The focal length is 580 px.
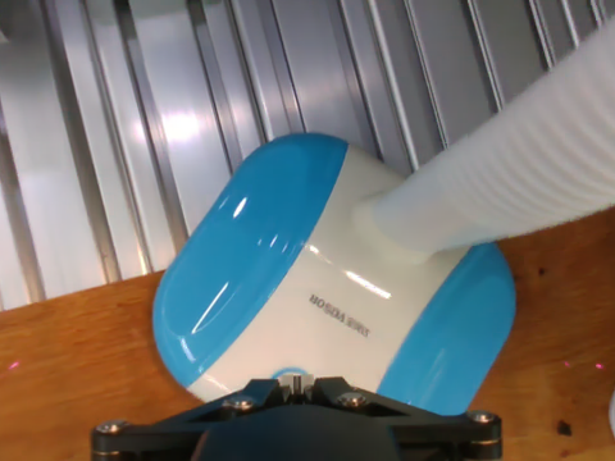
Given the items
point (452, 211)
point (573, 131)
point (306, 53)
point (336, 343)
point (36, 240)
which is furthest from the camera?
point (306, 53)

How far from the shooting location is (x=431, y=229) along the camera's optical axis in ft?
0.676

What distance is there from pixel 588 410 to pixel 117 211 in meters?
0.276

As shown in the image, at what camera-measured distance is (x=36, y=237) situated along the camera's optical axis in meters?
0.297

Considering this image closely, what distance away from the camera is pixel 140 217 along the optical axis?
0.304m

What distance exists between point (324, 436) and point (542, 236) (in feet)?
0.832

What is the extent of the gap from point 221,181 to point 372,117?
91 millimetres

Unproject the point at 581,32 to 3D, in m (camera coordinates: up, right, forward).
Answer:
(0.117, 0.161, 0.342)

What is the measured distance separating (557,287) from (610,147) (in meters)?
0.228

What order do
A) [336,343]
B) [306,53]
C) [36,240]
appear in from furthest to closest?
[306,53] > [36,240] > [336,343]

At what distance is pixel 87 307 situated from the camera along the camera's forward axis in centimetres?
29.3

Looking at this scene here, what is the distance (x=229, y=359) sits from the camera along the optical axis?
0.898ft

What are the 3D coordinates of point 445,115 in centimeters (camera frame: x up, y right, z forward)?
(6.5, 7.8, 32.6)

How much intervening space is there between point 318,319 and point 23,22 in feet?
0.721

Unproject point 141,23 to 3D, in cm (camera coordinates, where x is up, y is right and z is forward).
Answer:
(11.2, -9.0, 31.3)

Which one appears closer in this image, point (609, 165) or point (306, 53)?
point (609, 165)

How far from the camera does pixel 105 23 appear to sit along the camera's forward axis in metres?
0.311

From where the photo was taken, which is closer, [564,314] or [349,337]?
[349,337]

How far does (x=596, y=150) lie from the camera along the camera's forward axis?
0.381 ft

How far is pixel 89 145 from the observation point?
11.98 inches

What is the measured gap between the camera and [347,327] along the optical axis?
275 millimetres

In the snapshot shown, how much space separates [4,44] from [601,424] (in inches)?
14.96
